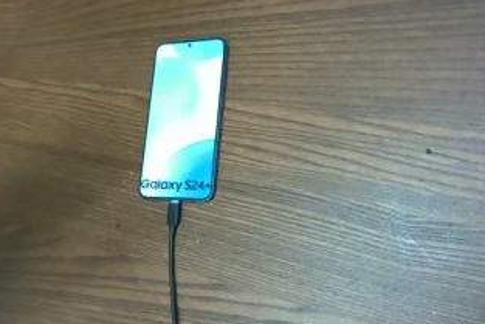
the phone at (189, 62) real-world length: 158 mm
